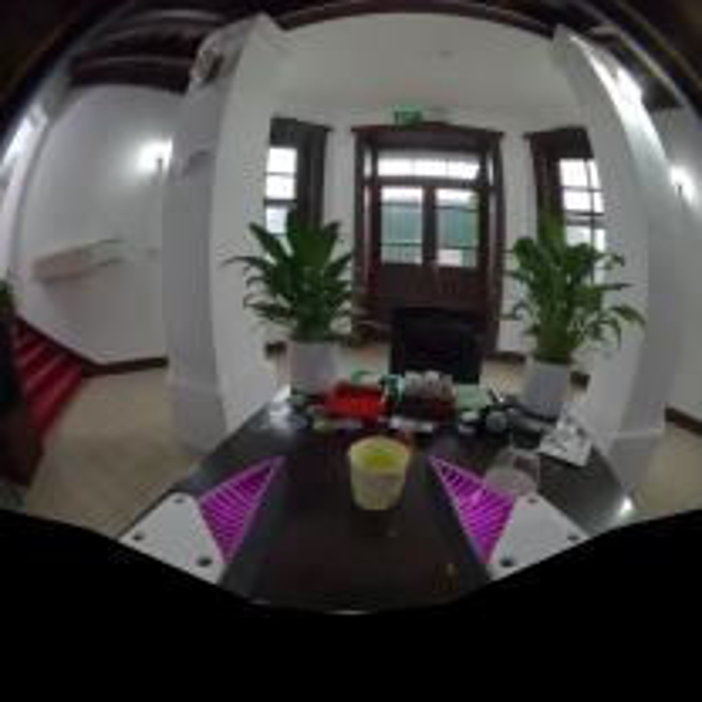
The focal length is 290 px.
camera-to-spot at pixel (403, 163) minus camera-to-spot at pixel (214, 190)?
Answer: I'd say 2.13 m.
What's the depth of the spot at pixel (194, 406) in this frame?
Answer: Approximately 1.52 m.
Find the distance between the spot at pixel (551, 433) and the camera.
Answer: Somewhere near 0.60 m.
Please tell me the depth of the spot at pixel (443, 204) as seen from the camera.
Answer: I'd estimate 3.33 m.
Guess how far the spot at pixel (129, 281) is from the lens.
Answer: I'd estimate 2.58 m.
Would you say the spot at pixel (305, 156) lies more than 7 m from where the camera is? (yes/no)
Answer: No
